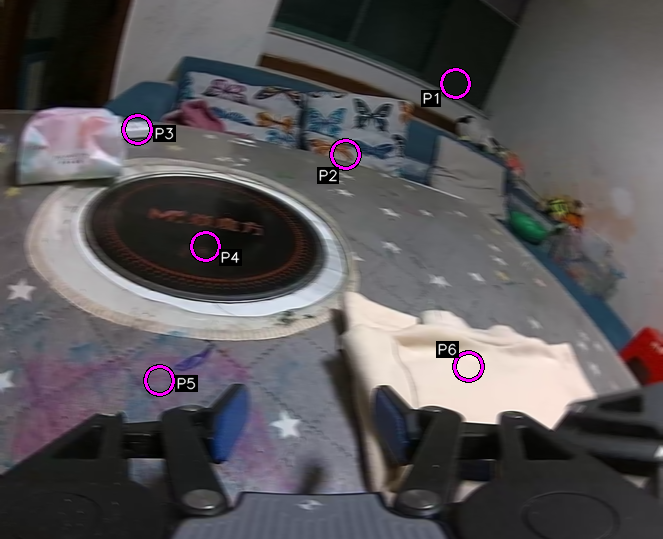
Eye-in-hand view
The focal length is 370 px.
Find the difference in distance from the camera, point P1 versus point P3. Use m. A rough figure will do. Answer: 2.34 m
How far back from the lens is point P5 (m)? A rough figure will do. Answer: 0.18 m
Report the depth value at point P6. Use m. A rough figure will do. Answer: 0.26 m
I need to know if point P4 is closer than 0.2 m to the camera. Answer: no
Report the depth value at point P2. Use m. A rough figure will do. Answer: 1.87 m
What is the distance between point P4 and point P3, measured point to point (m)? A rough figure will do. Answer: 0.29 m
